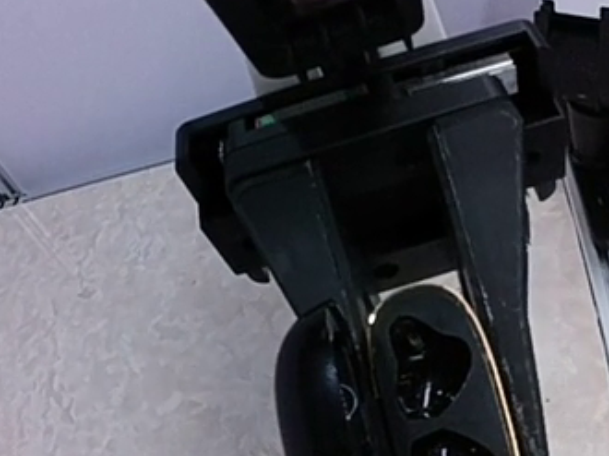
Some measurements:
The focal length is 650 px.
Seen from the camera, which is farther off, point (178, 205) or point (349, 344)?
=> point (178, 205)
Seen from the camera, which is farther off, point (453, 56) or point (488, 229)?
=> point (453, 56)
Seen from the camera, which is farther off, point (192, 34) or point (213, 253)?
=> point (192, 34)
